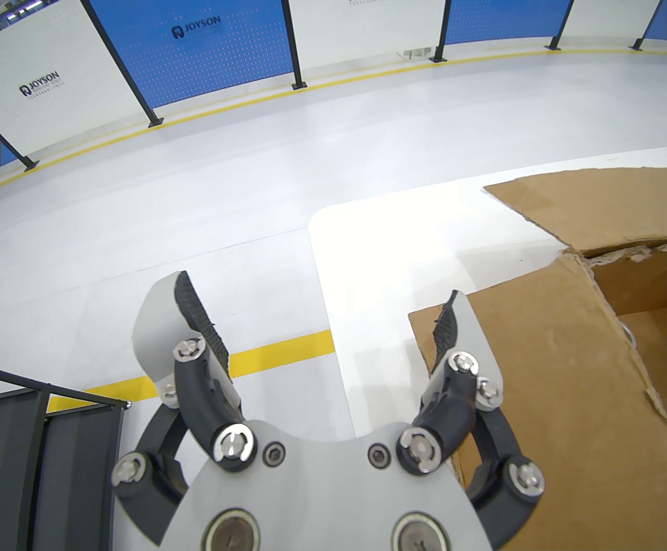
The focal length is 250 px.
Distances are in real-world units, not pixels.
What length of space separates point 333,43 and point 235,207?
5.961 ft

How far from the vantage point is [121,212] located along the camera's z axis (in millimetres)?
1578

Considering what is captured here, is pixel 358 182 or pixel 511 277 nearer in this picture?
pixel 511 277

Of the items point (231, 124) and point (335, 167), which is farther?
point (231, 124)

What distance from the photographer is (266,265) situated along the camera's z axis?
122.3 centimetres

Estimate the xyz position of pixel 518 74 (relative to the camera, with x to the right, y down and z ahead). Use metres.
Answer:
(1.733, -1.812, 2.023)

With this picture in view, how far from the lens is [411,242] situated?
1.250 ft

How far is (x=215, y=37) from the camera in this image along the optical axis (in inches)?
73.57

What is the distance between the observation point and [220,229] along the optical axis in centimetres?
138.7

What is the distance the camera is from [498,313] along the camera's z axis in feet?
0.587

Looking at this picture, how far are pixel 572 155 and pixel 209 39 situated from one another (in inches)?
108.55

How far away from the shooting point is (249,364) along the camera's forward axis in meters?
0.984

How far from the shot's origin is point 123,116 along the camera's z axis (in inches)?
85.17

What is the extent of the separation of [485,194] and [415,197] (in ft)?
0.402

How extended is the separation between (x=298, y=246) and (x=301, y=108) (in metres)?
1.459

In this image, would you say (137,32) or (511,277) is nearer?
(511,277)

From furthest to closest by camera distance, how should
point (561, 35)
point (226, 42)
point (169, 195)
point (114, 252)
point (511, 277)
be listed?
1. point (561, 35)
2. point (226, 42)
3. point (169, 195)
4. point (114, 252)
5. point (511, 277)

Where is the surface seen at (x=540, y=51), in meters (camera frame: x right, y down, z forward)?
(2.264, -2.363, 2.290)

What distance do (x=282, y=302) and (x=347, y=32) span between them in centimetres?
240.5

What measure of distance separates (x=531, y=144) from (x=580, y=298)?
198.3cm

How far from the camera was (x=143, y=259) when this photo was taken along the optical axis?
1335 millimetres

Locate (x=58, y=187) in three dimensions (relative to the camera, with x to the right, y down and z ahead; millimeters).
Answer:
(-2145, -743, 1865)

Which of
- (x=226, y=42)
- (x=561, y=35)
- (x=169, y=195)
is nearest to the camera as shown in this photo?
(x=169, y=195)
